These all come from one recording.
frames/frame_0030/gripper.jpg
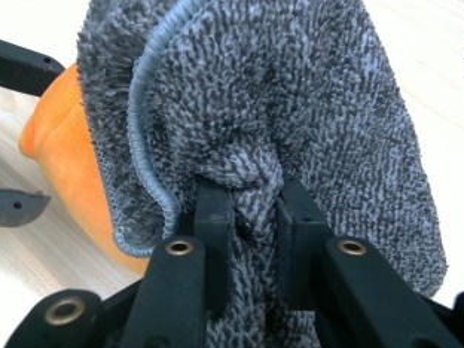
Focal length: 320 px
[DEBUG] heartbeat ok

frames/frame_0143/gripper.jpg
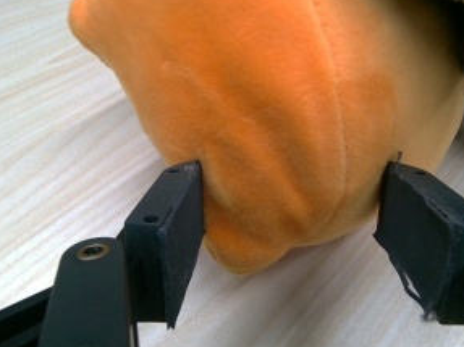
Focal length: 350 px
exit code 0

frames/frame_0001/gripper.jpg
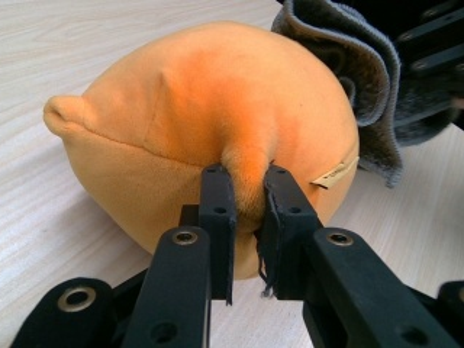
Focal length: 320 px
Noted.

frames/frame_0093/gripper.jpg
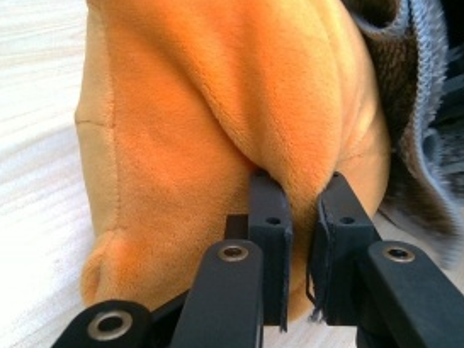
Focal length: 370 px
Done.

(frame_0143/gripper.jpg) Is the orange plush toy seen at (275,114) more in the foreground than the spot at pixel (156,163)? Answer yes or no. yes
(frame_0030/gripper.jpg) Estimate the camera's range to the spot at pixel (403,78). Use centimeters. 26 centimeters
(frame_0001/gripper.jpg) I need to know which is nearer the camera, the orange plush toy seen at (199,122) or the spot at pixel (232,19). the orange plush toy seen at (199,122)
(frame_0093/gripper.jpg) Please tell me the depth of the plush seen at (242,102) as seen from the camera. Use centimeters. 9 centimeters
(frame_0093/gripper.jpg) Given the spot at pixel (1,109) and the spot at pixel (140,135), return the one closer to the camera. the spot at pixel (140,135)
